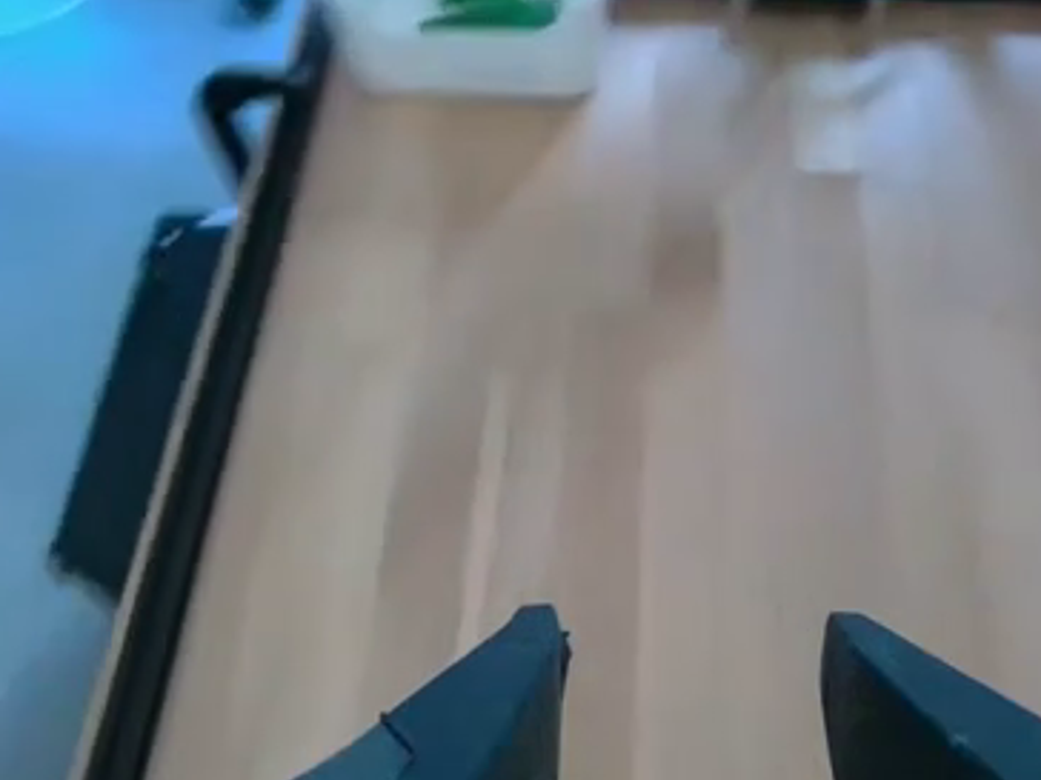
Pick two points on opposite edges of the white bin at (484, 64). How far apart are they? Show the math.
True size ≈ 19.3 cm
Opposite edges: (338, 32), (604, 32)
Size in pixels = 604 - 338 = 266 px
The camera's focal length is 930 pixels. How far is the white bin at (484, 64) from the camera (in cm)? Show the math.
Depth = focal length * true size / size in pixels = 930 * 19.3 / 266 = 67.5 cm
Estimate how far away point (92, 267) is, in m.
1.723
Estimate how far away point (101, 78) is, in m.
2.019
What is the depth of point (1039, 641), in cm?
49.3
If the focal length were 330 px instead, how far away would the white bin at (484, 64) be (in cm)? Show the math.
Depth = focal length * true size / size in pixels = 330 * 19.3 / 266 = 23.9 cm
